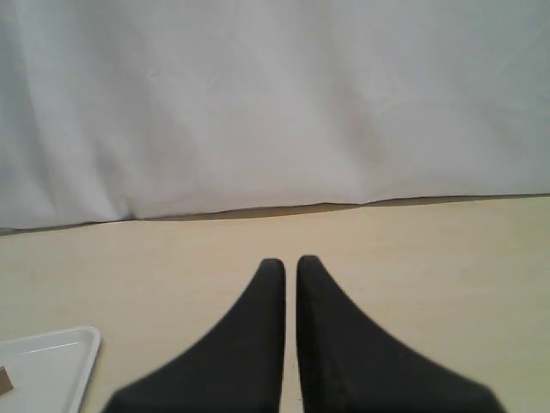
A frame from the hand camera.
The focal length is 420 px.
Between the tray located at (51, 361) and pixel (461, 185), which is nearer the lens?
the tray located at (51, 361)
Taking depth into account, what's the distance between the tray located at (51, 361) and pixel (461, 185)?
607 mm
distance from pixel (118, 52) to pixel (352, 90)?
340 mm
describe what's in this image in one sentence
A dark two-fingered gripper points over a mostly bare light wood tabletop, with part of a white tray holding something brown at the lower left and a pale fabric-like sheet hanging behind the table.
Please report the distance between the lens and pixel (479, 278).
497 mm
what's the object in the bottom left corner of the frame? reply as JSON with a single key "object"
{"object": "white tray"}
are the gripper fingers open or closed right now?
nearly closed, with a thin gap
